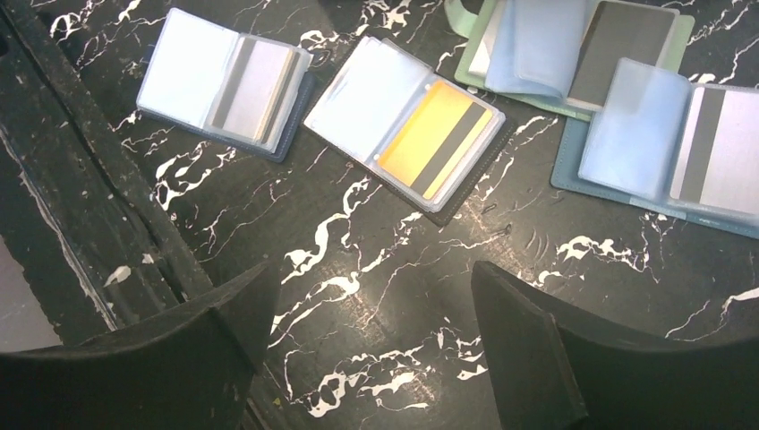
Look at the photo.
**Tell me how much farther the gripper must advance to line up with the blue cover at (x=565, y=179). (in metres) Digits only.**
0.135

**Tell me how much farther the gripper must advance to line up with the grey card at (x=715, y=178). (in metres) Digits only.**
0.113

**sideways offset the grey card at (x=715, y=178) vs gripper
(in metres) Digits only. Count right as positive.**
+0.243

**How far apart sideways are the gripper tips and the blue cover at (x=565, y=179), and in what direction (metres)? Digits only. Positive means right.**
+0.148

